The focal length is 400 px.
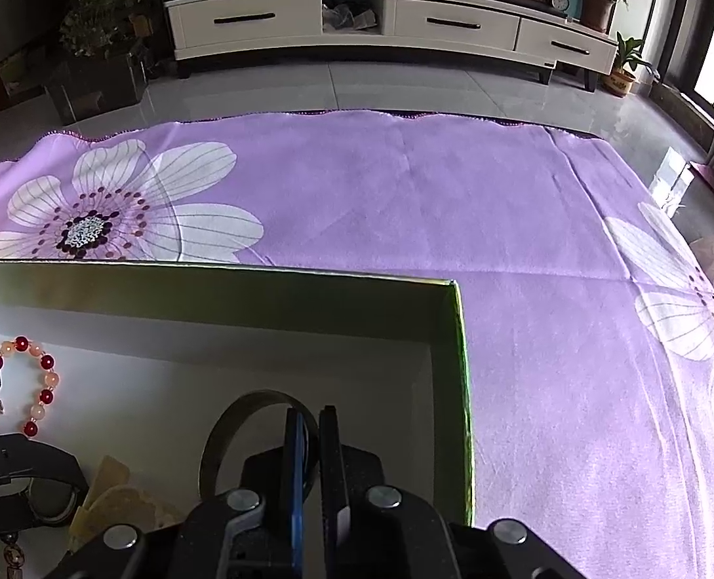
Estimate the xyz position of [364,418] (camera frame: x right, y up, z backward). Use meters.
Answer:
(0.004, -0.056, -0.168)

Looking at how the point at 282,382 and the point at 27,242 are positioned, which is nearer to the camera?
the point at 282,382

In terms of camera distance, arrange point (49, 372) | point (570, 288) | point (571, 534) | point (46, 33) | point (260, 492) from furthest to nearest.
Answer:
point (46, 33) → point (570, 288) → point (49, 372) → point (571, 534) → point (260, 492)

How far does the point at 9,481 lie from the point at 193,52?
1717mm

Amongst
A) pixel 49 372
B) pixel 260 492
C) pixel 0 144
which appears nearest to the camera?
pixel 260 492

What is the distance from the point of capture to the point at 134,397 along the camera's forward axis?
16.6 centimetres

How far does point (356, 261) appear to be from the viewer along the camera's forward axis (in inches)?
9.08

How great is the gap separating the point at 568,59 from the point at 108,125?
2022 mm

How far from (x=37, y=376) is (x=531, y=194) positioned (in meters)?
0.35

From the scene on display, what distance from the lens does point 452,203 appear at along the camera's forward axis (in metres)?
0.27

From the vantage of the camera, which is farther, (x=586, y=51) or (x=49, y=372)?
(x=586, y=51)

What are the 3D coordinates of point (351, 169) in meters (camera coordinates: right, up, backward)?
(-0.003, 0.088, -0.288)

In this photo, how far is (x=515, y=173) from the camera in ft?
1.00

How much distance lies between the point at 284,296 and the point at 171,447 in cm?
8.9

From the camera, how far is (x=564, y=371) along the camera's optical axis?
0.19m

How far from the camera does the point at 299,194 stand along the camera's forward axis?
0.877 ft

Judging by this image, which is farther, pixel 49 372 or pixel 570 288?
pixel 570 288

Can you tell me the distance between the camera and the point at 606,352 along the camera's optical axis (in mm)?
202

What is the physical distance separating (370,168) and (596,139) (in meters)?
0.28

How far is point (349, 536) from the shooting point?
0.07 m

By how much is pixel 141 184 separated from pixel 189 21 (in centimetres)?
144.6

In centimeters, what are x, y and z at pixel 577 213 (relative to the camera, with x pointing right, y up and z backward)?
(17.4, 6.2, -28.0)

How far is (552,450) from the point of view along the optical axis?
166mm
